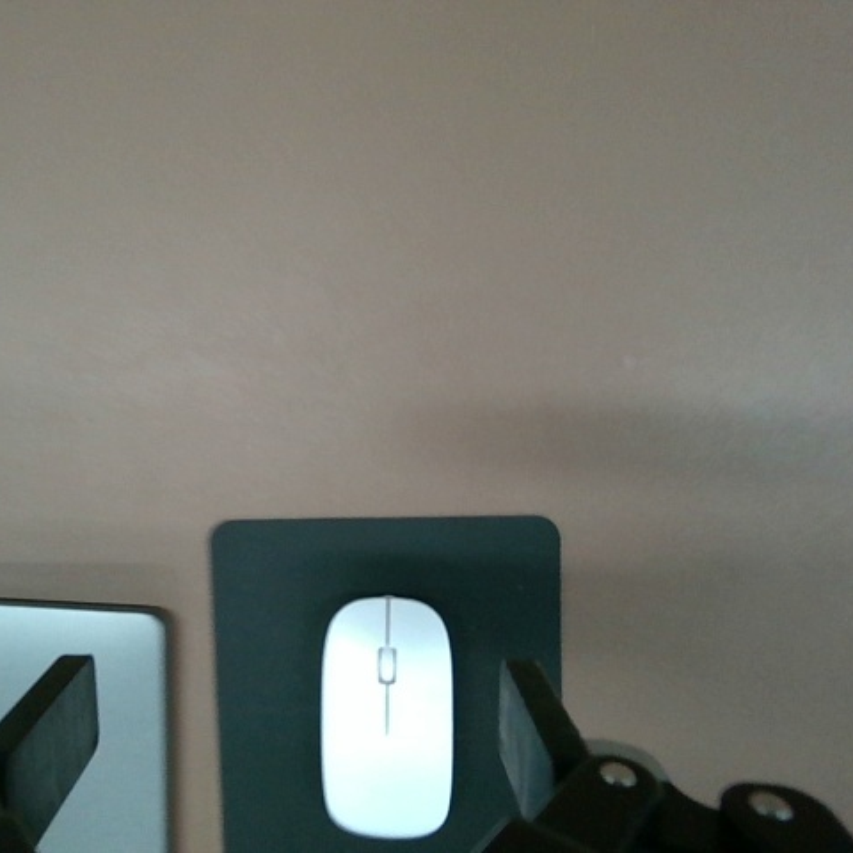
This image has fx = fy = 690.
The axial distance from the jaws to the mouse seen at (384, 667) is 13.8 cm.
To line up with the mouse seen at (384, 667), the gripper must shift right.
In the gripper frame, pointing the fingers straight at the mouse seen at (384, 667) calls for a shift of 2.9 cm to the right and 5.4 cm down.
